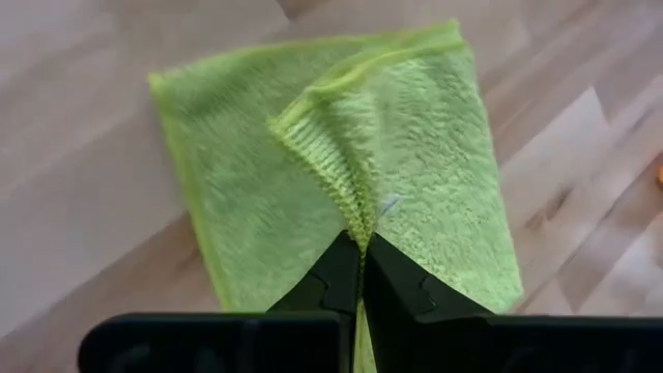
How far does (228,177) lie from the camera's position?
0.155 meters

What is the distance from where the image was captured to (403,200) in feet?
0.596

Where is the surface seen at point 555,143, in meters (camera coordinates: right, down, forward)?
(0.155, -0.032, 0.233)

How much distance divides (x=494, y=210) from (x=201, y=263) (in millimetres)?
173

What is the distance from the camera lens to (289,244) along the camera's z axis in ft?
0.543

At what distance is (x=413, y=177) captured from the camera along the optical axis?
184 mm

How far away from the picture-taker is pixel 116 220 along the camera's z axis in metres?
0.139

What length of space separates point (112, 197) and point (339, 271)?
0.114 metres

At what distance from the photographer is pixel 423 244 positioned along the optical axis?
188mm

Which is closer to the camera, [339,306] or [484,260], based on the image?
[339,306]

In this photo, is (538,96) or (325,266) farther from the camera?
(538,96)

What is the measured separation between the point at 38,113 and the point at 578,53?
0.314m

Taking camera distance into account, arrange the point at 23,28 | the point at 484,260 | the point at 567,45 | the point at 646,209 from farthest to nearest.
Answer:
1. the point at 646,209
2. the point at 567,45
3. the point at 484,260
4. the point at 23,28

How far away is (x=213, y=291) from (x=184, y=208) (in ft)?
0.134

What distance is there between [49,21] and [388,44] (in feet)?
0.488

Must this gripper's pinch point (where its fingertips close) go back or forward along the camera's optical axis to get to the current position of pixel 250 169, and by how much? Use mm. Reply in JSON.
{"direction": "forward", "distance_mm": 48}

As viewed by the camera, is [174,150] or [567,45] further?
[567,45]

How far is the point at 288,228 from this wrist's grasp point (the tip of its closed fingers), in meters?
0.064

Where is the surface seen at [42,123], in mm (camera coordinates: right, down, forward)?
(-112, -25, 128)

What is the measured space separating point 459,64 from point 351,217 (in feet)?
0.450

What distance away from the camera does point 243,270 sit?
16.0 centimetres

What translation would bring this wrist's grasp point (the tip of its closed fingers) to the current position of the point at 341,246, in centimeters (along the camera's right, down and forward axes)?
(-0.8, -0.4, -1.8)

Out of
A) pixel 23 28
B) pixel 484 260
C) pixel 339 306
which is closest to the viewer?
pixel 339 306

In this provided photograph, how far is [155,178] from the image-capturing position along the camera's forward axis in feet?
0.472

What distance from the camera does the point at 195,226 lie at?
151 mm

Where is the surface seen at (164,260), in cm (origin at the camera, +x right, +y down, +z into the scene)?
(-7.5, 3.1, 14.7)

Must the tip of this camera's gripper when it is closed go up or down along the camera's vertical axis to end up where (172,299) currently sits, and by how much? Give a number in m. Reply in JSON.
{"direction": "down", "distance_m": 0.030}
